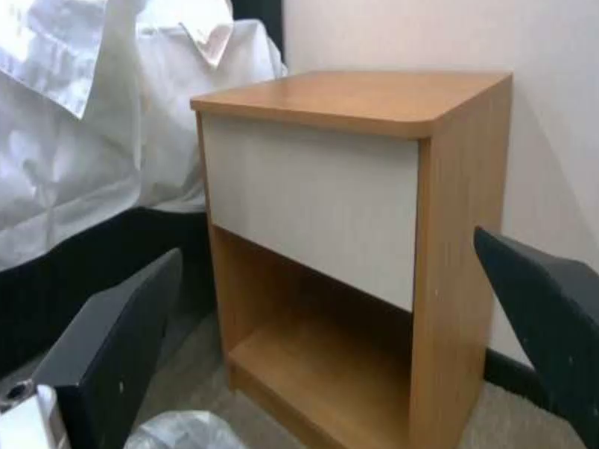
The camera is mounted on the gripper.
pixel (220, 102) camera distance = 20.3 inches
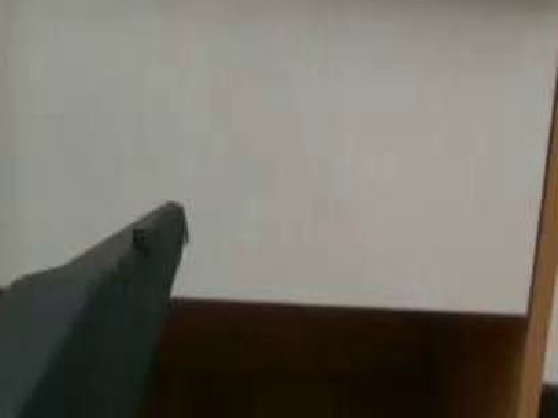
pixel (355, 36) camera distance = 12.1 inches
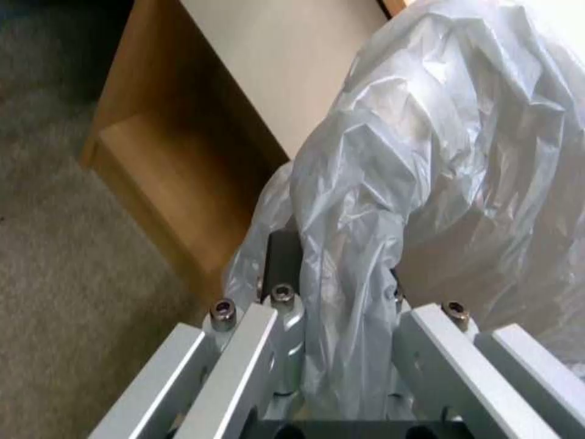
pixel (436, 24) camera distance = 4.4 inches
